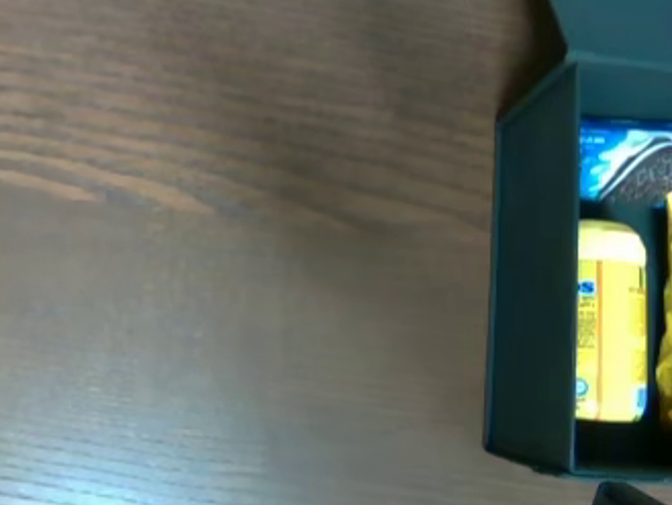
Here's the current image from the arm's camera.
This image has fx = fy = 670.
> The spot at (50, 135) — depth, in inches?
It's about 13 inches away.
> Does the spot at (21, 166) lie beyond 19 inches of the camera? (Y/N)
N
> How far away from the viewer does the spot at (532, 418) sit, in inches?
Close to 12 inches.
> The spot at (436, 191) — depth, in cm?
About 37 centimetres.
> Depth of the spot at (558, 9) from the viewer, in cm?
It's 33 centimetres away.
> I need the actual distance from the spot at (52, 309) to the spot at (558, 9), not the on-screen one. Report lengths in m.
About 0.29 metres, straight-line.
